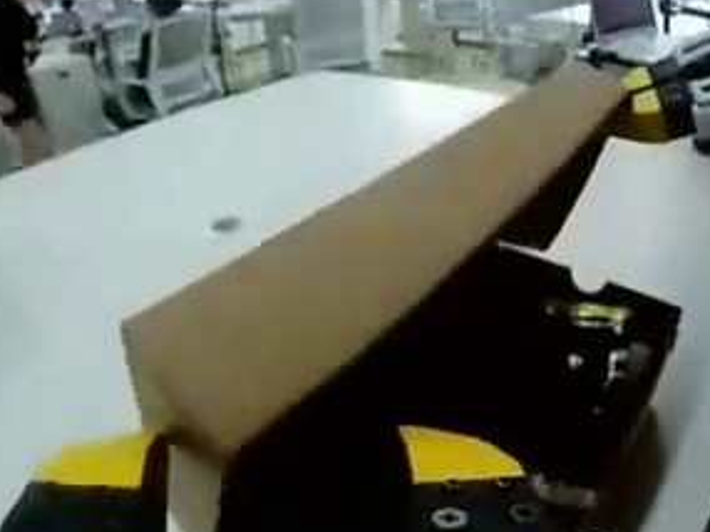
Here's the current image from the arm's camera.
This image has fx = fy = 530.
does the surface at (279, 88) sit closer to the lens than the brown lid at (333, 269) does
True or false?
False.
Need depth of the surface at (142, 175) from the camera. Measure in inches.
32.9 in.
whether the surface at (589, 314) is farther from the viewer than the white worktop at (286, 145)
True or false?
False.
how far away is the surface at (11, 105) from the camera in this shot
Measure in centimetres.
225.8 cm.
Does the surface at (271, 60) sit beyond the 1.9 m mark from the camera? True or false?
True.
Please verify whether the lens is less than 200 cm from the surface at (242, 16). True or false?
False.
